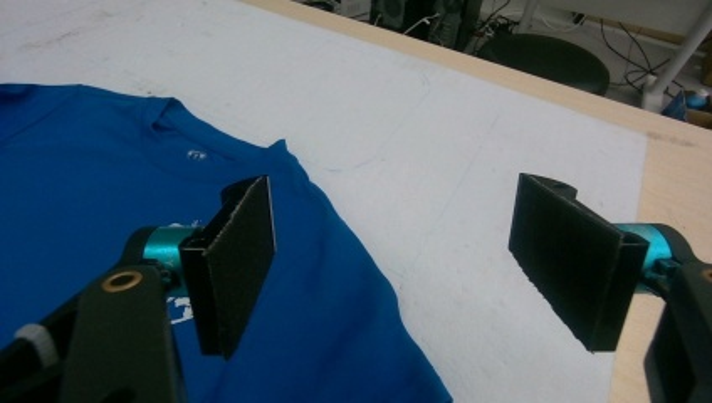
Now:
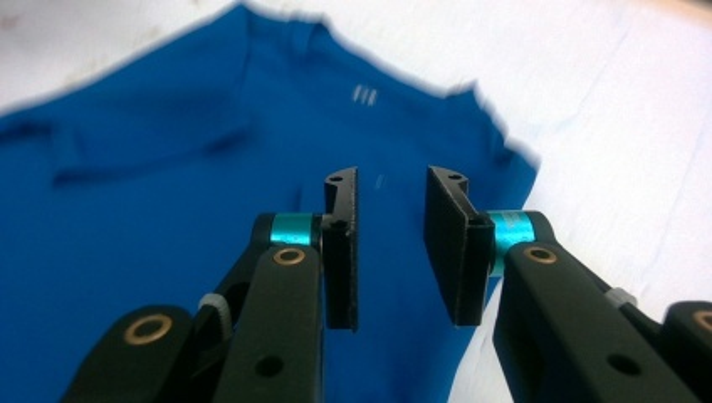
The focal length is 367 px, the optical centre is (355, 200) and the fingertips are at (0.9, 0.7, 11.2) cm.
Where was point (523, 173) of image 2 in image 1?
[326, 203]
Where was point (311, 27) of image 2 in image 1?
[166, 101]
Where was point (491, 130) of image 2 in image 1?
[295, 171]
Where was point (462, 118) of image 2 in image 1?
[273, 163]
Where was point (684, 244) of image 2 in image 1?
[442, 245]
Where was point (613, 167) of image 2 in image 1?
[396, 193]
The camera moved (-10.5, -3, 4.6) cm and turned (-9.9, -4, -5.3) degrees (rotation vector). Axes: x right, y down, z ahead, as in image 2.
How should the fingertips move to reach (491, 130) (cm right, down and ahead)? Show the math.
Match in image 1: (295, 171)
Lens distortion: small
Without the rotation = (295, 171) rotated by (9.9, 4, 5.3) degrees = (326, 102)
Disparity in x = 326 - 491 = -165 px
Pixels from centre = 326 - 355 = -29 px
Depth = (focal length × move right - pixels from centre × move ahead) / disparity = (367 × (-10.5) - (-29) × 4.6) / (-165) = (-3853.5 - (-133.4)) / (-165) = -3720.1 / (-165) = 22.5 cm
Right of the camera = (x - centre x) × depth / focal length = (491 - 355) × 22.5 / 367 = 8.3 cm
Down from the camera = (y - centre y) × depth / focal length = (130 - 200) × 22.5 / 367 = -4.3 cm
Offset = (right, down, depth) - fingertips = (8.3, -4.3, 22.5) - (0.9, 0.7, 11.2) = (7.4, -5.0, 11.3) cm
Between the fingers? no
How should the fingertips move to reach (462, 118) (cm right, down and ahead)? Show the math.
Match in image 1: (273, 163)
Lens distortion: small
Without the rotation = (273, 163) rotated by (9.9, 4, 5.3) degrees = (304, 92)
Disparity in x = 304 - 462 = -158 px
Pixels from centre = 304 - 355 = -51 px
Depth = (focal length × move right - pixels from centre × move ahead) / disparity = (367 × (-10.5) - (-51) × 4.6) / (-158) = (-3853.5 - (-234.6)) / (-158) = -3618.9 / (-158) = 22.9 cm
Right of the camera = (x - centre x) × depth / focal length = (462 - 355) × 22.9 / 367 = 6.7 cm
Down from the camera = (y - centre y) × depth / focal length = (118 - 200) × 22.9 / 367 = -5.1 cm
Offset = (right, down, depth) - fingertips = (6.7, -5.1, 22.9) - (0.9, 0.7, 11.2) = (5.8, -5.8, 11.7) cm
Between the fingers? no
